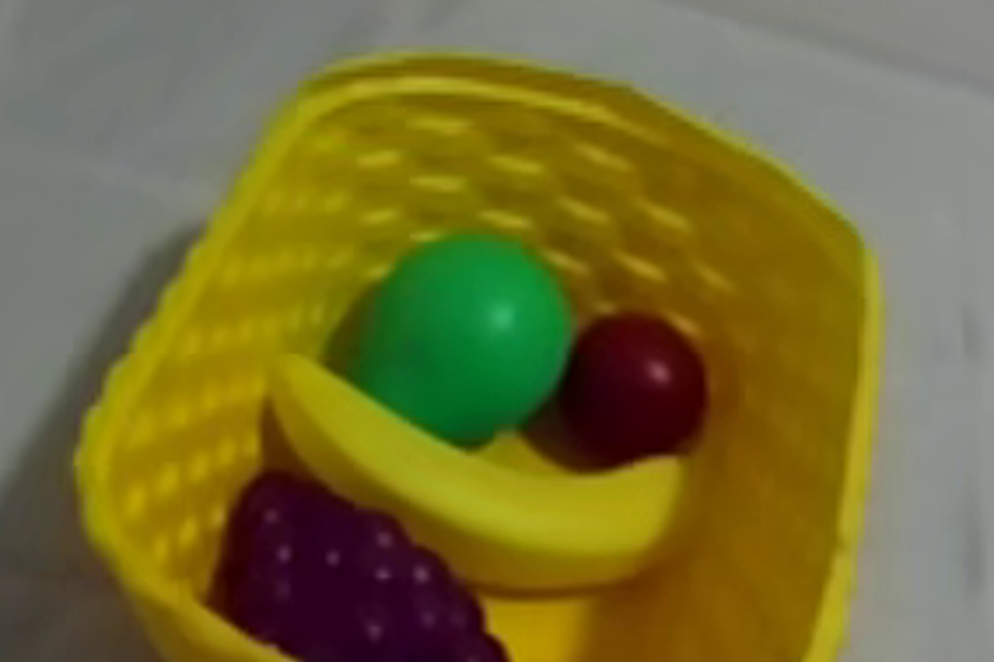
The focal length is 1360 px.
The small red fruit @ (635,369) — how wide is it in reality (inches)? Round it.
2 in

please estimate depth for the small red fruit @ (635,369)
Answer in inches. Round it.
17 in

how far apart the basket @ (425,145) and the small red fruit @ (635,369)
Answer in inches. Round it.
4 in

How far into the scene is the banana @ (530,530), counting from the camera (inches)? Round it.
16 in

